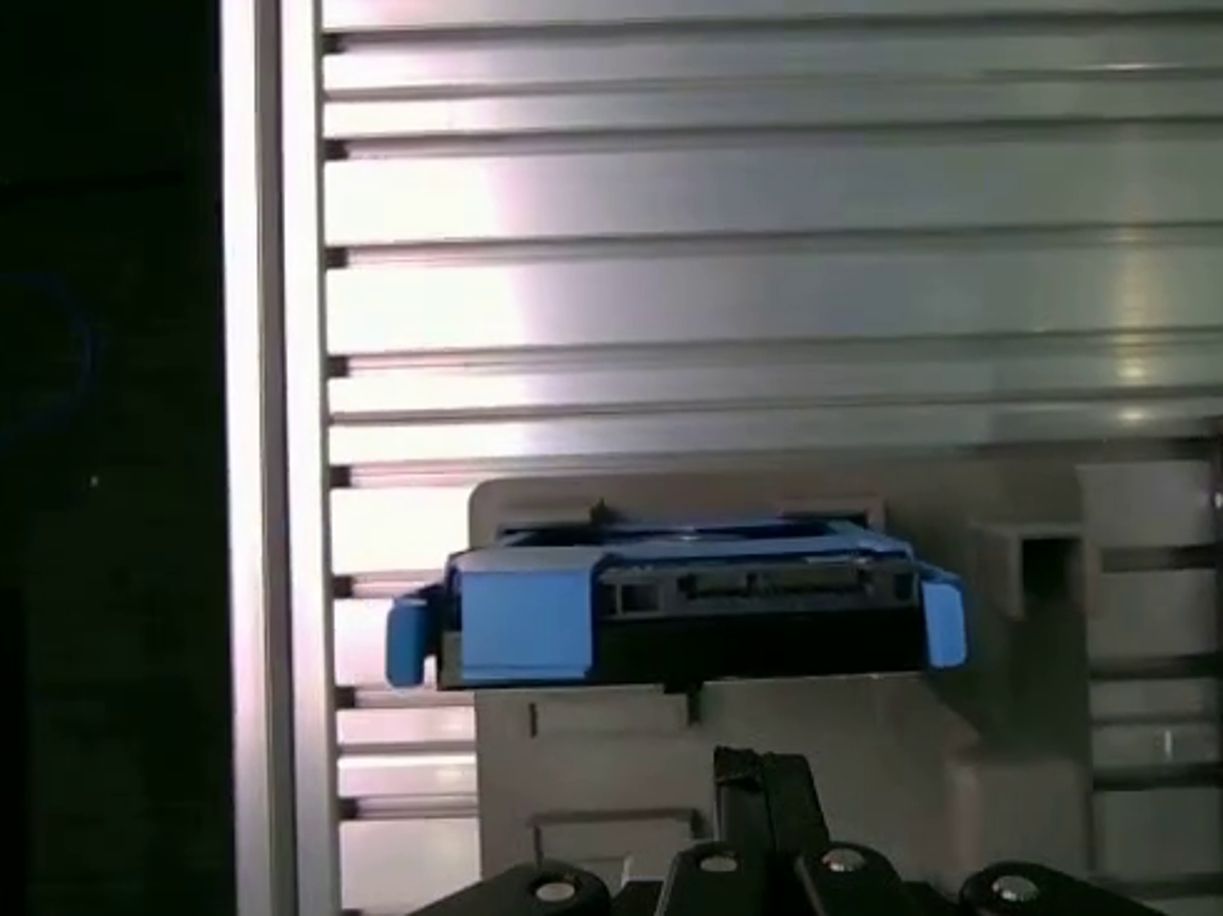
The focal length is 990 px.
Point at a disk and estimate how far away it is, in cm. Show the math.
Position in the image: (682, 617)
Opposite edges: (388, 616), (964, 596)
Size in the image = √((964 − 388)² + (616 − 596)²) = 576 px
True size ≈ 11.3 cm
Depth = focal length × true size / size in the image = 990 × 11.3 / 576 = 19.4 cm
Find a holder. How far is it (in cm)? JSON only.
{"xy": [555, 517], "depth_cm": 32.5}
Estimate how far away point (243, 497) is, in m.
0.356
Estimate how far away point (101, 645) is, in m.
1.151
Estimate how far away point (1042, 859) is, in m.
0.211
